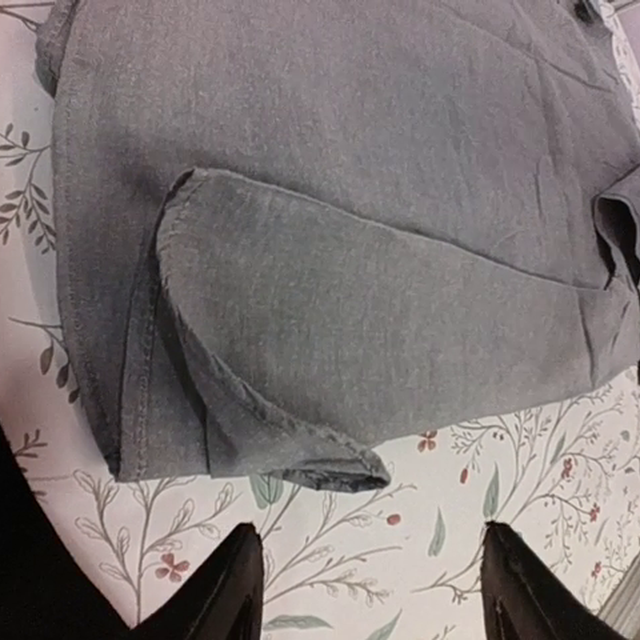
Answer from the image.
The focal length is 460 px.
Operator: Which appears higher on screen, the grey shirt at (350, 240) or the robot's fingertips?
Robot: the grey shirt at (350, 240)
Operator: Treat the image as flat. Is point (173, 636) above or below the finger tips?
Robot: below
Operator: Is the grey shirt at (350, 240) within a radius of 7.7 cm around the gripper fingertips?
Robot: no
